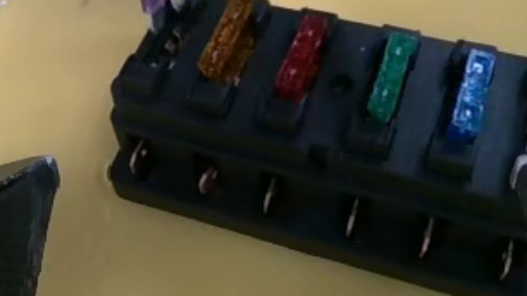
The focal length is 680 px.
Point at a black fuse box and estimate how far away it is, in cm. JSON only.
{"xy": [390, 198], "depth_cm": 13.0}
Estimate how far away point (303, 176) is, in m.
0.136
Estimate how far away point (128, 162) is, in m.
0.155
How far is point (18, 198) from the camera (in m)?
0.087
